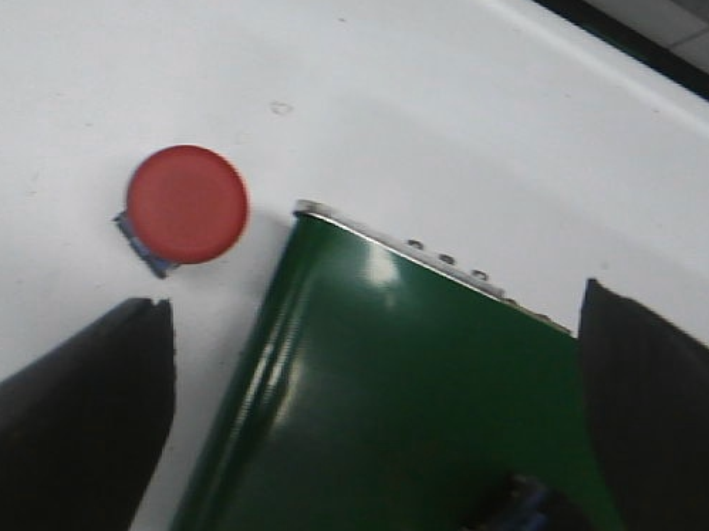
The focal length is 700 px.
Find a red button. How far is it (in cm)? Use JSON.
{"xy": [186, 199], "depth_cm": 22.5}
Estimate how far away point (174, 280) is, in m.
0.286
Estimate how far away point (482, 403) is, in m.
0.252
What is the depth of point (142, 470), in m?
0.100
